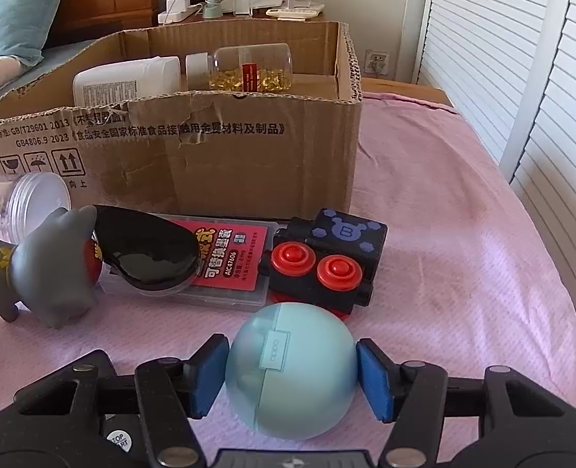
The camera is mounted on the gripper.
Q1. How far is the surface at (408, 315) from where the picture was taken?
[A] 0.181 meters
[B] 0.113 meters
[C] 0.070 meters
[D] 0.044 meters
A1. A

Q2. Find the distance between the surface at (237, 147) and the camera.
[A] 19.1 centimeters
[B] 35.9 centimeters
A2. A

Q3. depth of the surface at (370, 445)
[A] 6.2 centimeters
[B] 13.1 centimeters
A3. B

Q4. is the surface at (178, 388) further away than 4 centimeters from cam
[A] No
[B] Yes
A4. B

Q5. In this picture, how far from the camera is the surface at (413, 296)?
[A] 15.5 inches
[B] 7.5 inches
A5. B

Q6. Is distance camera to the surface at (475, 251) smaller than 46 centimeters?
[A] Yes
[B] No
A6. A

